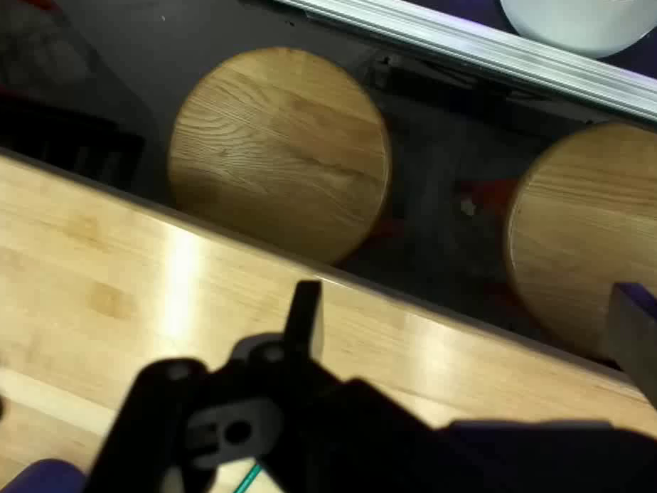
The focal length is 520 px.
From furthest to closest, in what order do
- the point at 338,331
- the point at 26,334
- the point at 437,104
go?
the point at 437,104 → the point at 26,334 → the point at 338,331

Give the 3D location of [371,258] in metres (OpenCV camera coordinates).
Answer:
(0.113, 0.031, 1.348)

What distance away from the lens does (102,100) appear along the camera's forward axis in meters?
1.527

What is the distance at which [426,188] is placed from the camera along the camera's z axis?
51.55 inches

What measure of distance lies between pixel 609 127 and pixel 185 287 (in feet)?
1.823

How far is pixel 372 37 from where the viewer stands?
51.4cm

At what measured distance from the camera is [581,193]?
664 millimetres

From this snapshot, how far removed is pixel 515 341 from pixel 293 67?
0.541m

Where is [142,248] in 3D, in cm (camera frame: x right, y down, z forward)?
(-15.9, 0.2, 46.5)

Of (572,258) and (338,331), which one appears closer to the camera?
(338,331)

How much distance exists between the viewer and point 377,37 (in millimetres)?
509

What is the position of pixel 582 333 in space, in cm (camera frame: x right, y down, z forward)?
(34.3, 11.7, 67.9)

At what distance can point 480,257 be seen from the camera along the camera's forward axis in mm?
1292

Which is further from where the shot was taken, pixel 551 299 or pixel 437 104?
pixel 437 104

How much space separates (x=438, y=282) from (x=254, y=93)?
72.7cm

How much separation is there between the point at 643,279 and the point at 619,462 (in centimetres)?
68.4

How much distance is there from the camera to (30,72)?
5.124ft

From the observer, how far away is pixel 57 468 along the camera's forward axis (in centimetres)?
48.0

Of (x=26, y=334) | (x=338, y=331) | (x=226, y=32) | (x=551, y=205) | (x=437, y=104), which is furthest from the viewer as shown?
(x=226, y=32)

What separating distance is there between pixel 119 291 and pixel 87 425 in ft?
0.409

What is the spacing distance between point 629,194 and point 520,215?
5.58 inches

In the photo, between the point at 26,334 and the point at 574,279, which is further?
the point at 574,279

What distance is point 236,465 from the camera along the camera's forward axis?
1.507 feet
